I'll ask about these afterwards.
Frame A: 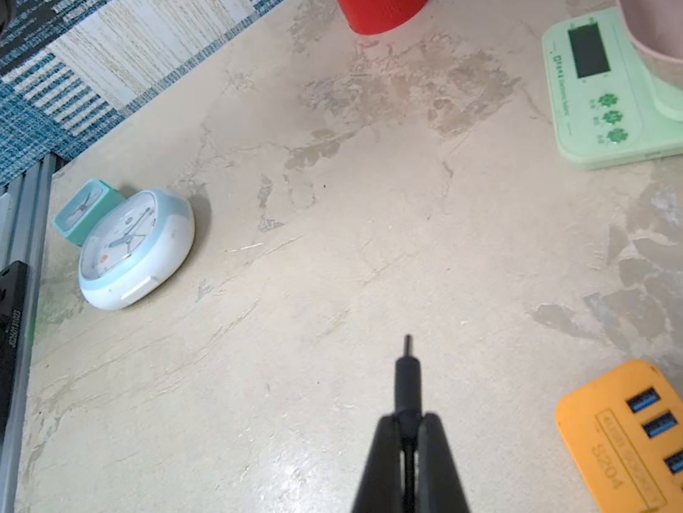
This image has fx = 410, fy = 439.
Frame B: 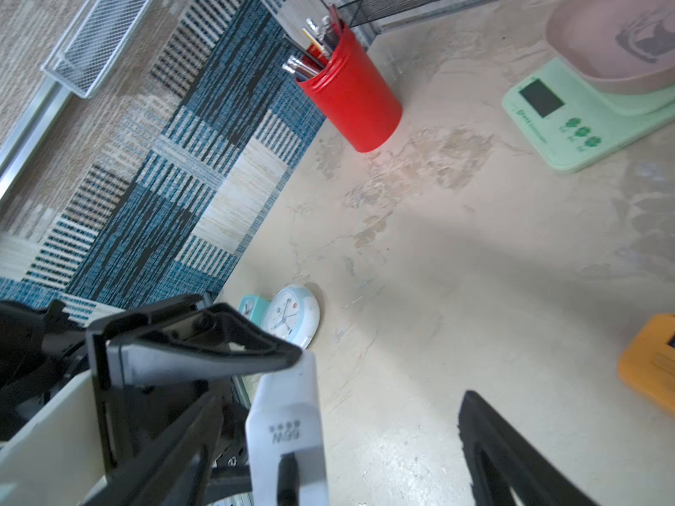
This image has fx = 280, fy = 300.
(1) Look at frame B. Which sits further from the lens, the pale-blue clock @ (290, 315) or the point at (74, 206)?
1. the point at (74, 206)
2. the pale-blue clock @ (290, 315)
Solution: 1
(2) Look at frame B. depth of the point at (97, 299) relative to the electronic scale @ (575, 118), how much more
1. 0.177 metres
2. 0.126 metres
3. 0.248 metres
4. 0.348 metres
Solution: 4
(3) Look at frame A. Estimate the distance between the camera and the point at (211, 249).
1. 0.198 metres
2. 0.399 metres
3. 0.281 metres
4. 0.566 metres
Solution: 2
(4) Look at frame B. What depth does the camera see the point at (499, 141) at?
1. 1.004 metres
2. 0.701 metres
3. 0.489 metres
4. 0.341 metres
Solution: 4
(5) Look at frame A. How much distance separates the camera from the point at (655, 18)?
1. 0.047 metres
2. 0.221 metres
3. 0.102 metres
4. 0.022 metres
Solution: 2
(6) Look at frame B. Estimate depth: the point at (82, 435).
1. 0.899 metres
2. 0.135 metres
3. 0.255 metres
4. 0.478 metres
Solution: 2
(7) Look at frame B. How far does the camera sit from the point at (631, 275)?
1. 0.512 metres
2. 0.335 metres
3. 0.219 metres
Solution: 3
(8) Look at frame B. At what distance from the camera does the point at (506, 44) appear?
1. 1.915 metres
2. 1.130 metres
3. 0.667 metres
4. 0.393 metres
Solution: 4
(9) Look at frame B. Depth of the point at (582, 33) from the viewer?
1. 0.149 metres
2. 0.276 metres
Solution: 2
